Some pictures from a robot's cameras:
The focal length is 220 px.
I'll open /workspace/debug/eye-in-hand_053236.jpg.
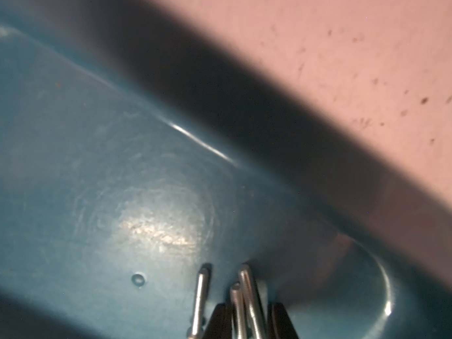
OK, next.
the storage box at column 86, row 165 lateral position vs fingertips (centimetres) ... left: 6
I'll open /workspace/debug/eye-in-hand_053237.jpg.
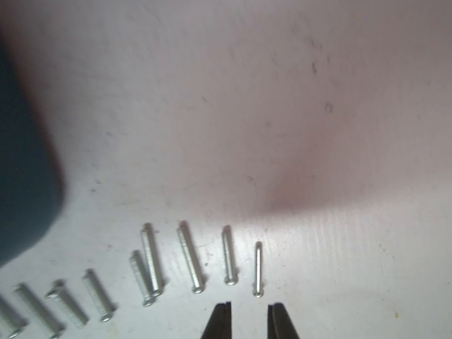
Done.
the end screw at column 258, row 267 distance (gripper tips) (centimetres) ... 6
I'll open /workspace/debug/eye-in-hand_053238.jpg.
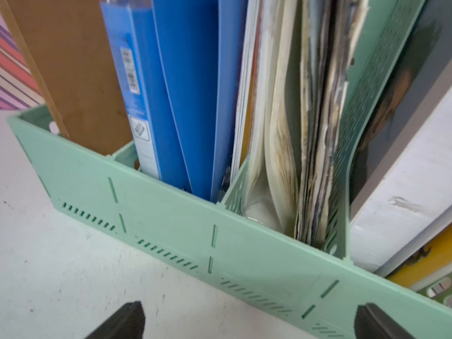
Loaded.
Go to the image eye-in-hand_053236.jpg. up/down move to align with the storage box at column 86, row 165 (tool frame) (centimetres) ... up: 6
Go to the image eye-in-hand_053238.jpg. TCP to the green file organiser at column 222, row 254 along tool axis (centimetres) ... 6
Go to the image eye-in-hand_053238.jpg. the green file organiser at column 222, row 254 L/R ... left
